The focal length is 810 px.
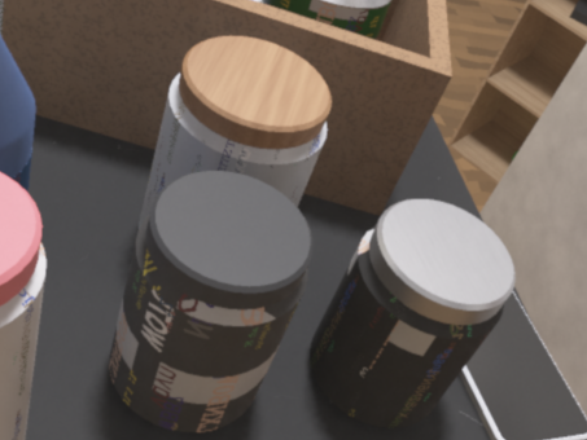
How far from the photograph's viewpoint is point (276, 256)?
344 millimetres

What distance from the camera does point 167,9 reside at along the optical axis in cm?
47.1

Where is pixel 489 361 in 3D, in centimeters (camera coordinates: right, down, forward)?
(11.8, 8.5, 48.2)

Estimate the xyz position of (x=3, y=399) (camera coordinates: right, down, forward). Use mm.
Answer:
(-105, 65, 291)

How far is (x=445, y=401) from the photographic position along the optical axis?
0.461 m

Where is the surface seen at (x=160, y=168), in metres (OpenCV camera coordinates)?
(-0.071, -0.027, 0.431)

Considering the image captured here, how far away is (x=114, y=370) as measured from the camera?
396mm

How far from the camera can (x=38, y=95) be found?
1.710 feet

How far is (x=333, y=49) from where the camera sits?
47.8cm

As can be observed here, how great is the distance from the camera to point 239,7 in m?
0.466

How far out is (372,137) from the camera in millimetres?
517

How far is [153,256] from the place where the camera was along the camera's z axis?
1.107 ft
